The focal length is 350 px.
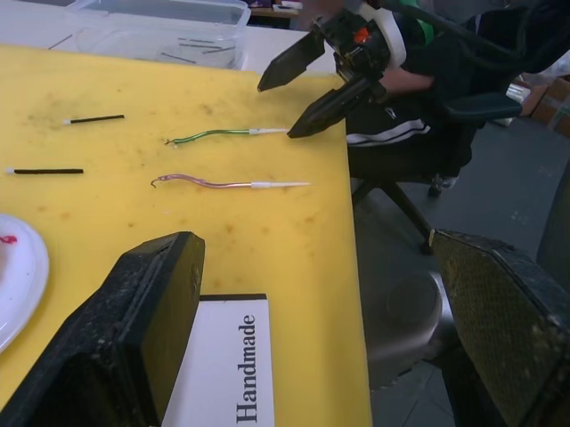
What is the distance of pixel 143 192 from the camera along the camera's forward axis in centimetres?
26.0

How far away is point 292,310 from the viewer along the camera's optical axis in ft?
0.662

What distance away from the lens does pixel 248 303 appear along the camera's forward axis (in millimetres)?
188

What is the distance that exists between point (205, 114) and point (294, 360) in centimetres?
25.4

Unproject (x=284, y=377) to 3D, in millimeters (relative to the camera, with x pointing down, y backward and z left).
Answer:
(82, -175, 1)

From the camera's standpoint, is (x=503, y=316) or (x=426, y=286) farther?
(x=426, y=286)

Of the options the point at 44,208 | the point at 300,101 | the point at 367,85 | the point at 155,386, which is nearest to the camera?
the point at 155,386

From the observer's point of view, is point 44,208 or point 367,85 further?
point 367,85

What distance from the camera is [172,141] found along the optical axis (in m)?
0.307

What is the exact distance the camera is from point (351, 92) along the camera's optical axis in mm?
299

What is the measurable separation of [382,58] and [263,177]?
145mm

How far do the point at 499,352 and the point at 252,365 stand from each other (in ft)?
0.400

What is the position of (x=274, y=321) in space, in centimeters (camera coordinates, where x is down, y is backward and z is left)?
(6.0, -19.6, 0.7)

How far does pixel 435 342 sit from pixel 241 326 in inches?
8.99

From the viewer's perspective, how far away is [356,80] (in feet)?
0.979

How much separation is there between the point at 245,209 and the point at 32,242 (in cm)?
13.3

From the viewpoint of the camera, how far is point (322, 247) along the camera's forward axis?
23.6cm

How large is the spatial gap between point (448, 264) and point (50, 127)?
1.163 ft

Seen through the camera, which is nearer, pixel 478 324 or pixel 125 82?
pixel 478 324

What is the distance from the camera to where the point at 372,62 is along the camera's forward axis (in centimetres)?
29.3

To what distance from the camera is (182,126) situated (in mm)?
326

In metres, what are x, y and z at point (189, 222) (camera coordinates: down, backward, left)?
(0.006, -0.242, 0.068)

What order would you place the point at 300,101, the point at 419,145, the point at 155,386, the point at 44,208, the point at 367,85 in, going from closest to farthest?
the point at 155,386
the point at 44,208
the point at 367,85
the point at 300,101
the point at 419,145
